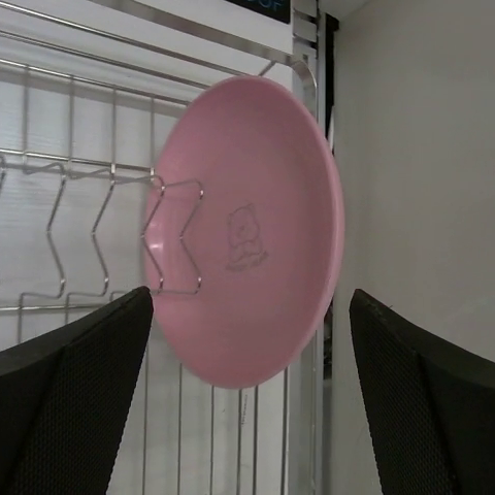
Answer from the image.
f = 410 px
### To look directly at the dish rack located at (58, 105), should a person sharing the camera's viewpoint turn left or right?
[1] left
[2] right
[1]

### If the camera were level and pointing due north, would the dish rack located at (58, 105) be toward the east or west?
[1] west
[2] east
[1]

